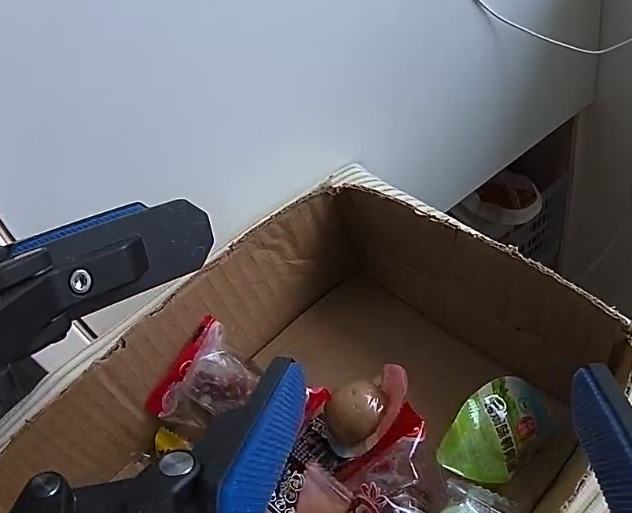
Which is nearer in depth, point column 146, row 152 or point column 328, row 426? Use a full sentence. Comparing point column 146, row 152 and point column 328, row 426, the smaller distance from the camera belongs to point column 328, row 426.
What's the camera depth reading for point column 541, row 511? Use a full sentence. From the lens, point column 541, row 511 is about 5.4 in away.
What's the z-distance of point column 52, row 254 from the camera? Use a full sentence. From the lens, point column 52, row 254 is about 3.9 in away.
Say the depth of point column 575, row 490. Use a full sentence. The depth of point column 575, row 490 is 4.3 in.
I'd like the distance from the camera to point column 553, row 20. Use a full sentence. The camera depth at point column 553, row 20 is 16.5 in.
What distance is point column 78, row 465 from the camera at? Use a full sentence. The camera is separated from point column 78, row 465 by 8.0 in.
